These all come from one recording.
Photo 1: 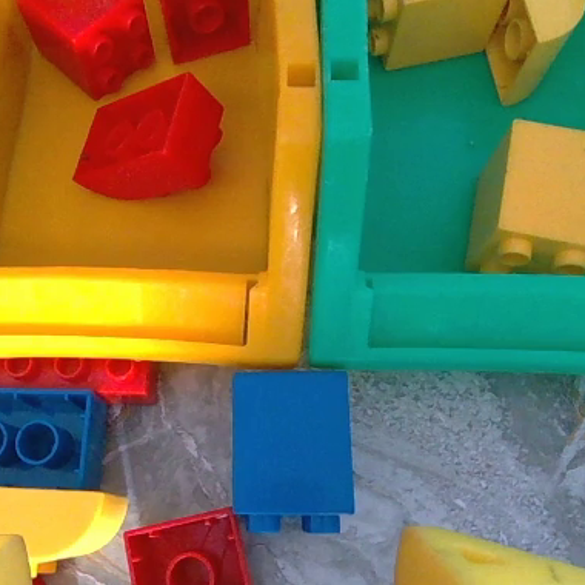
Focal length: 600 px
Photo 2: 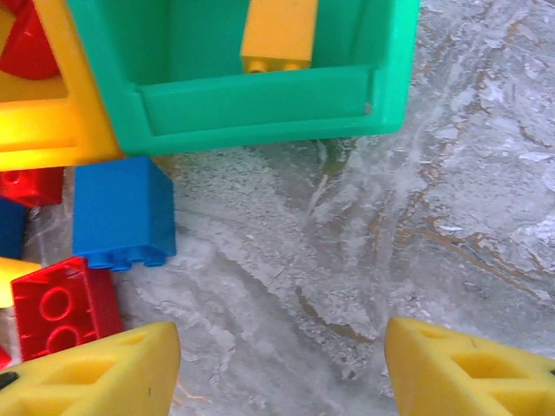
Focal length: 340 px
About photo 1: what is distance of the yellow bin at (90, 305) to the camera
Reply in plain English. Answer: The camera is 6.7 inches from the yellow bin at (90, 305).
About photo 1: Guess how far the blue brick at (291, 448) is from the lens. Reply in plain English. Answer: Approximately 6.3 inches.
